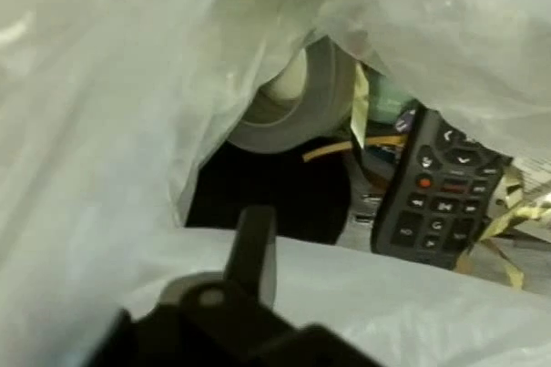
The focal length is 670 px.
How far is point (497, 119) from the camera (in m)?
0.231
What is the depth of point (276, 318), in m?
0.107
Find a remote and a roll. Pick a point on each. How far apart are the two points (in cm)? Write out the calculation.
Remote: at (438, 196), depth ≈ 29.5 cm
Roll: at (314, 109), depth ≈ 27.6 cm
Difference in the image plane ≈ 6.6 cm
Depth difference = 29.5 - 27.6 = 1.9 cm
Total distance = sqrt(difference in the image plane^2 + depth difference^2) = sqrt(6.6^2 + 1.9^2) = 6.9 cm
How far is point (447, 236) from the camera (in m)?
0.308
